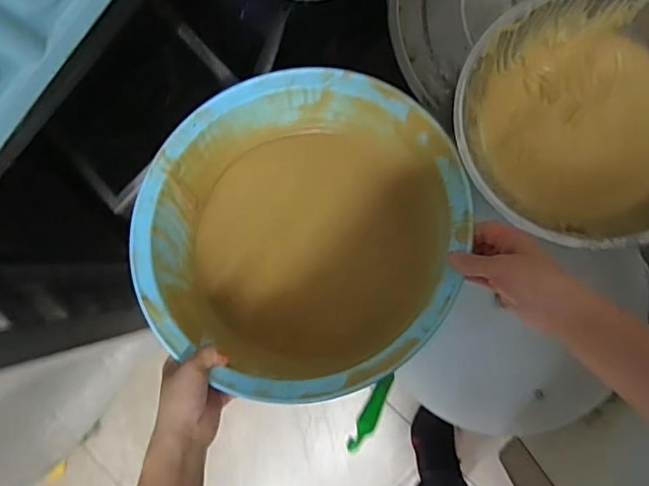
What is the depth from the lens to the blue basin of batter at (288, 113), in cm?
63.4
